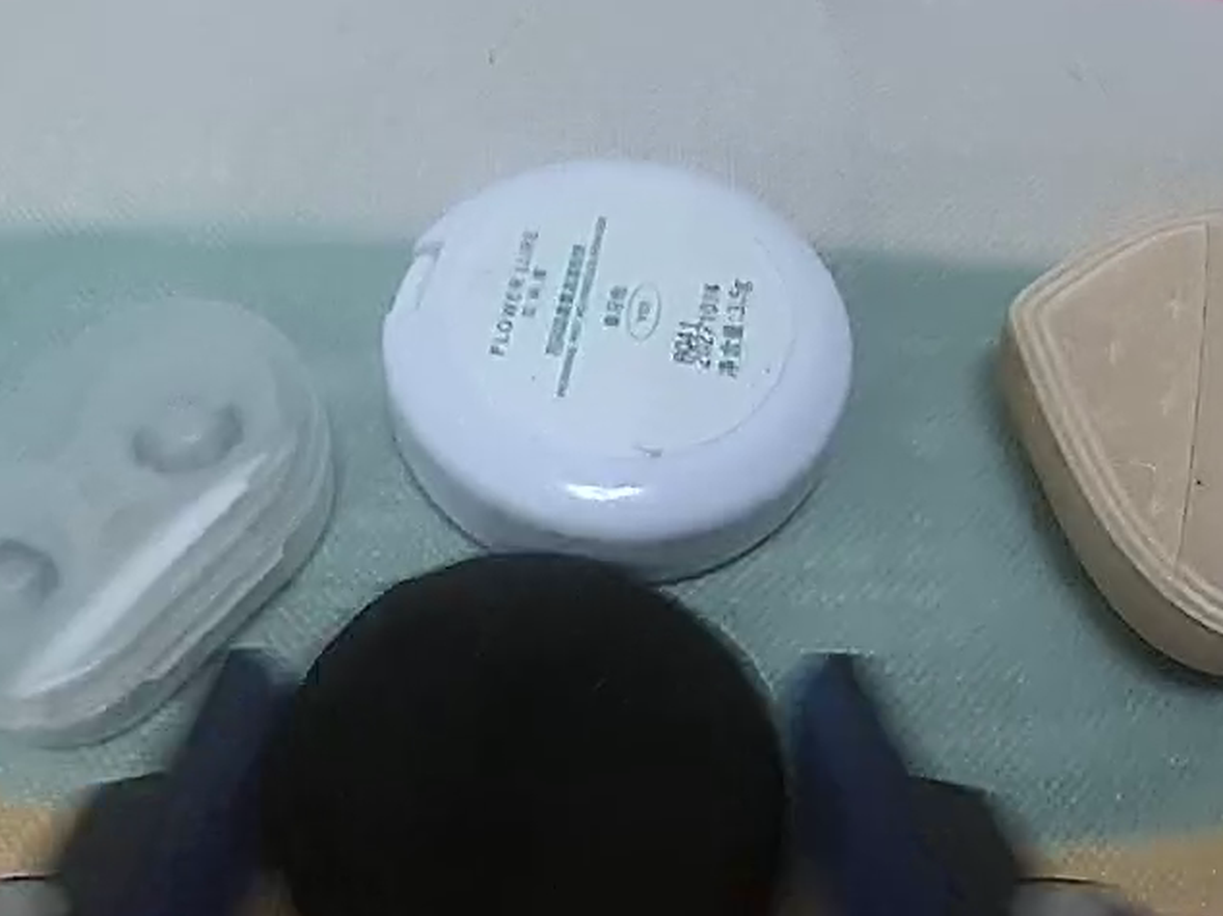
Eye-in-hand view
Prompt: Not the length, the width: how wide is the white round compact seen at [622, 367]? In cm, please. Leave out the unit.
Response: 5

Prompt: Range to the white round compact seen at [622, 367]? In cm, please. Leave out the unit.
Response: 12

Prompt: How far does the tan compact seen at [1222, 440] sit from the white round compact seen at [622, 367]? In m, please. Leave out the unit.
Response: 0.07

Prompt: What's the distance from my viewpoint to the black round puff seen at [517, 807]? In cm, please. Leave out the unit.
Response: 10

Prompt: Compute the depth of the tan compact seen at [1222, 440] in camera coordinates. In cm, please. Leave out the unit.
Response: 12

